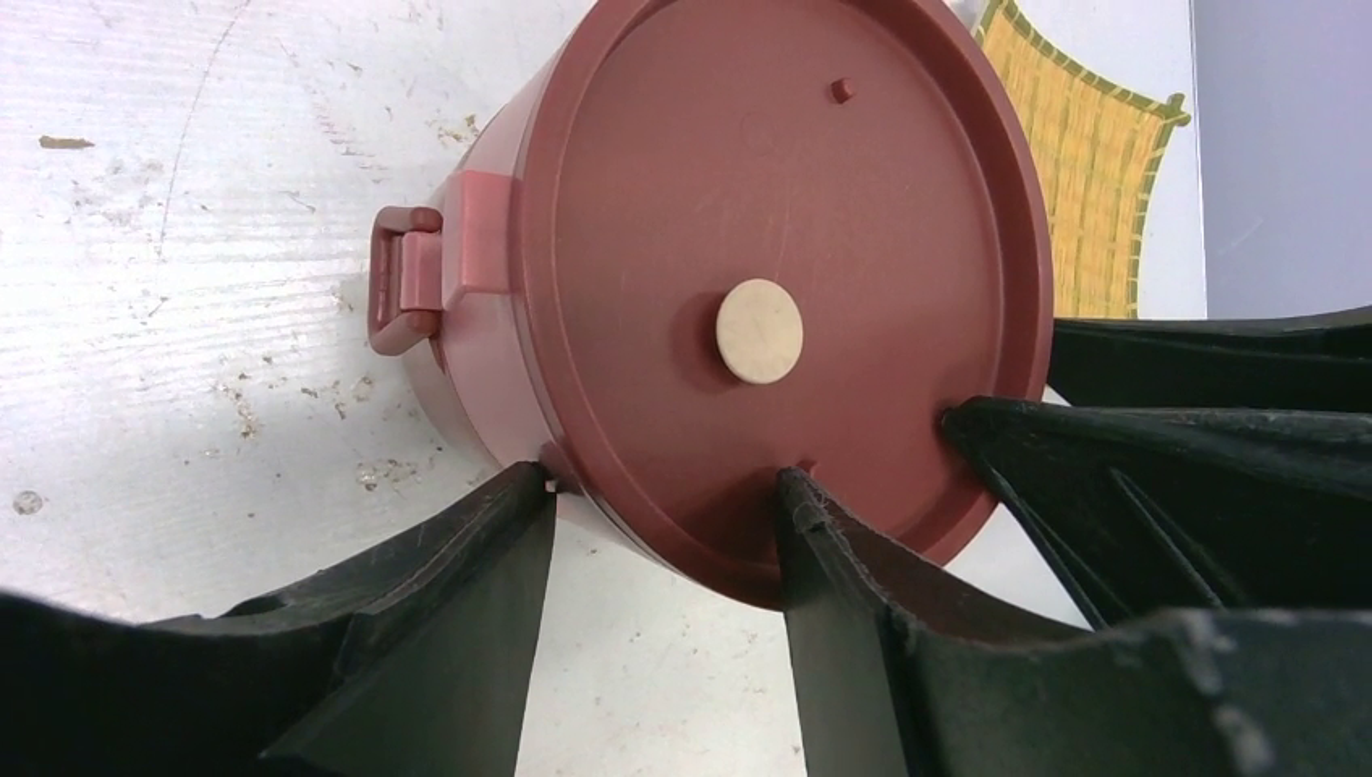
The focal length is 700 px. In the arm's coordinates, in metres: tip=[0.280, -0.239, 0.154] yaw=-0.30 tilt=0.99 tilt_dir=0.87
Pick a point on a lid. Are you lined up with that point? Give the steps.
Lid: at (774, 141)
Spot straight below the gripper: (657, 476)
Error right in the picture ≈ 0.023 m
Error up in the picture ≈ 0.072 m
Picture right, in the arm's axes = (cos(yaw), sin(yaw)) = (cos(-0.30), sin(-0.30)) = (0.955, -0.296)
Picture up, in the arm's axes = (-sin(yaw), cos(yaw)) = (0.296, 0.955)
Move = error right · picture right + error up · picture up = 0.023 · (0.955, -0.296) + 0.072 · (0.296, 0.955) = (0.043, 0.062) m
Goal = tip + move = (0.280, -0.239) + (0.043, 0.062) = (0.323, -0.177) m
Length of the move = √(0.043² + 0.062²) = 0.075 m
Lined up (within 0.02 m)? 0.075 ≥ 0.02, so no
